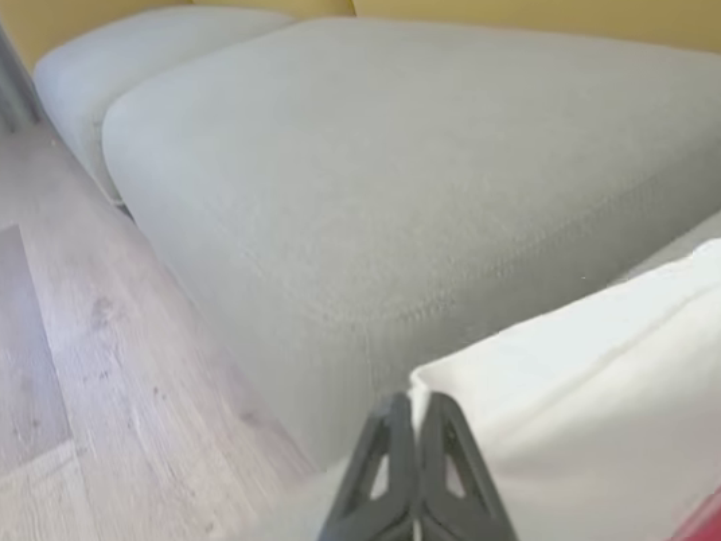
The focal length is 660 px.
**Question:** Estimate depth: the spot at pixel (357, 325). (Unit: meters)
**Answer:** About 0.480 m.

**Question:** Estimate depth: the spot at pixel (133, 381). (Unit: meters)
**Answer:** About 1.127 m.

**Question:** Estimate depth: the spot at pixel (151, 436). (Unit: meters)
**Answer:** About 0.985 m.

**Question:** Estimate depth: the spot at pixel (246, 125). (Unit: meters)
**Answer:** About 0.853 m.

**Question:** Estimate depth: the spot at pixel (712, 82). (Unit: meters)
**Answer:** About 0.616 m.

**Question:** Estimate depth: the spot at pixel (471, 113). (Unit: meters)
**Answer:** About 0.663 m.

